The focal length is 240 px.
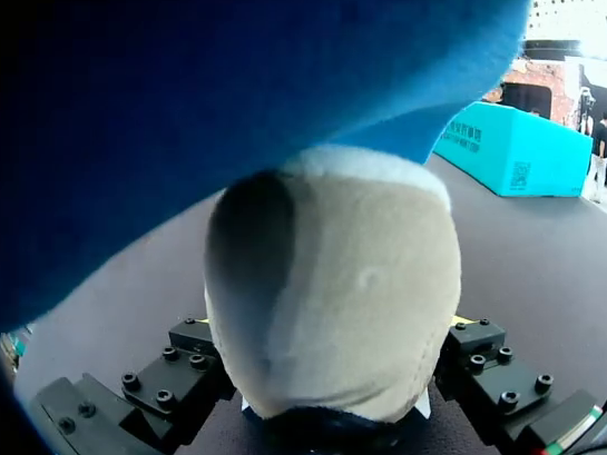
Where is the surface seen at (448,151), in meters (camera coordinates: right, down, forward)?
(0.304, -0.164, 0.413)

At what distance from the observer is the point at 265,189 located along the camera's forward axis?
0.164 ft

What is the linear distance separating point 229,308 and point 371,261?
0.036 m

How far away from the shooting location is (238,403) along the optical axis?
0.100 meters

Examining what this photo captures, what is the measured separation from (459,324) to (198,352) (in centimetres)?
9.7

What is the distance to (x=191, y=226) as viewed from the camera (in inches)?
11.20

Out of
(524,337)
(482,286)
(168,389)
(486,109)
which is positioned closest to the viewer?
(168,389)

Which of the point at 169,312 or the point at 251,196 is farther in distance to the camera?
the point at 169,312

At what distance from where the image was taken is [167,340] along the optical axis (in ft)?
0.448

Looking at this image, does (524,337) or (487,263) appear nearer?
(524,337)

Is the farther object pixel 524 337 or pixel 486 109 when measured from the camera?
pixel 486 109

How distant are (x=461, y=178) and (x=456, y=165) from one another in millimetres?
74

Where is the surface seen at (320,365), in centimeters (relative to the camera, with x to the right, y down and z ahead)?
(0.3, 3.3, 4.8)

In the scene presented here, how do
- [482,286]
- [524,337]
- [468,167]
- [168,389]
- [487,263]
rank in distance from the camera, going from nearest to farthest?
[168,389] < [524,337] < [482,286] < [487,263] < [468,167]

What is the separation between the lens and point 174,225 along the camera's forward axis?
11.55 inches

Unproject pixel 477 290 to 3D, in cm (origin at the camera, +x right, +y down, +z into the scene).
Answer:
(13.2, 5.1, 14.0)

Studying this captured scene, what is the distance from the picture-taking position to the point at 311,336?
0.158 ft

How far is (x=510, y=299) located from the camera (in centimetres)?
12.1

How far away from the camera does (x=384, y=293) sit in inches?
1.85

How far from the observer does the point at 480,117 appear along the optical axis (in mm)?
277

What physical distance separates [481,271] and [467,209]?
0.403ft

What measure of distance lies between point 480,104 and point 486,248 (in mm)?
272
